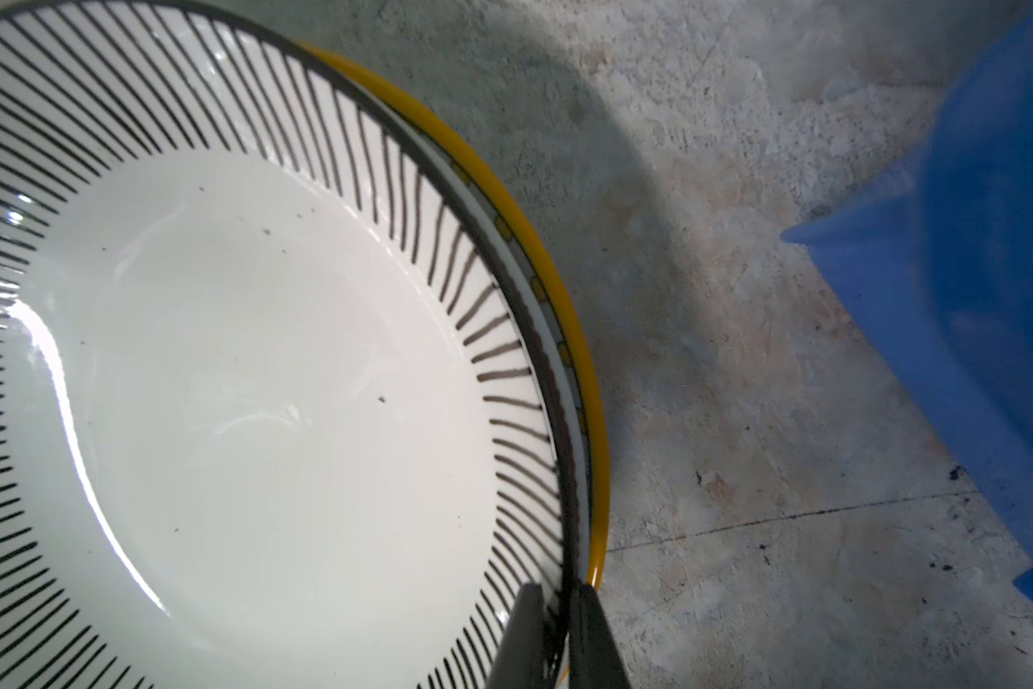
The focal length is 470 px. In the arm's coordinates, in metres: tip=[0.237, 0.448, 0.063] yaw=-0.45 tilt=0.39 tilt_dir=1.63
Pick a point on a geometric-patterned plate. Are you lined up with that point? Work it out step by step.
Geometric-patterned plate: at (227, 448)
Spot straight below the gripper: (582, 490)
Error right in the image ≈ -0.097 m
Error up in the image ≈ 0.017 m
Image right, in the arm's axes = (cos(yaw), sin(yaw)) = (cos(-0.45), sin(-0.45)) = (0.900, -0.435)
Image up, in the arm's axes = (-sin(yaw), cos(yaw)) = (0.435, 0.900)
Move = error right * image right + error up * image up = -0.097 * (0.900, -0.435) + 0.017 * (0.435, 0.900) = (-0.080, 0.057) m
Goal = tip + move = (0.237, 0.448) + (-0.080, 0.057) = (0.157, 0.505) m
Distance to move = sqrt((-0.080)^2 + 0.057^2) = 0.098 m
Lined up (within 0.02 m)? 0.098 >= 0.02, so no
